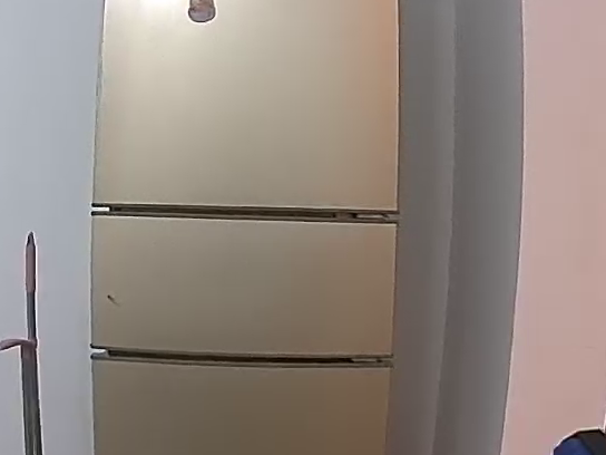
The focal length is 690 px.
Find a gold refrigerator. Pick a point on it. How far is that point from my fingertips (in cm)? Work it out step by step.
Where the fingertips would meet: pixel (262, 422), depth ≈ 12.9 cm
Gold refrigerator: pixel (244, 176), depth ≈ 115.0 cm
Ahead = object depth - fingertip depth = 115.0 - 12.9 = 102.1 cm
Right of the fingertips ≈ -2.2 cm
Down from the fingertips ≈ -13.2 cm
Total distance = sqrt(ahead^2 + right^2 + down^2) = sqrt(102.1^2 + (-2.2)^2 + (-13.2)^2) = 103.0 cm
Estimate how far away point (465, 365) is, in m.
1.52
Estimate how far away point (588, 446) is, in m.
0.10
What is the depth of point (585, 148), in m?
1.23
